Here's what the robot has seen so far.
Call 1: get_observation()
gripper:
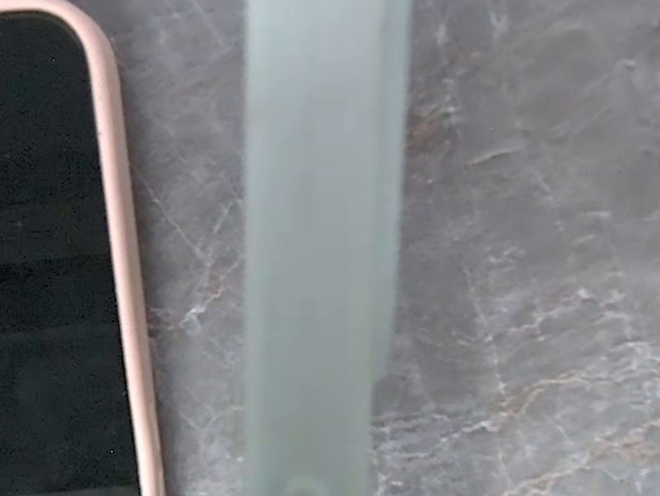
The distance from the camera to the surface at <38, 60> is 5.1 inches.
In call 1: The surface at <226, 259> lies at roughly 5.6 inches from the camera.
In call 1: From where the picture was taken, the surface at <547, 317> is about 5.8 inches away.
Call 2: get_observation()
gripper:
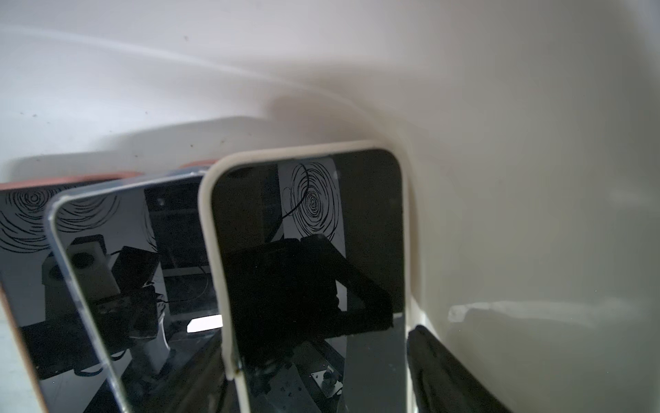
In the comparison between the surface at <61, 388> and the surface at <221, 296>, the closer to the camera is the surface at <221, 296>.
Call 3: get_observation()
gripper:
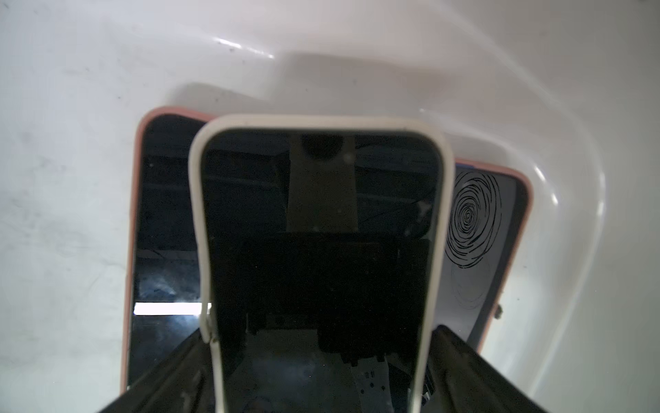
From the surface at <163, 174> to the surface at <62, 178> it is 1.8 inches.
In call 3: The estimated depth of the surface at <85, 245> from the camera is 4.0 inches.
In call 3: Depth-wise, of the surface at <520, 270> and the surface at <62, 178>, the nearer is the surface at <62, 178>.
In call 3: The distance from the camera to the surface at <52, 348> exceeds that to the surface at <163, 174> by 1.0 inches.
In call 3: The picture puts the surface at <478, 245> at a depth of 4.0 inches.
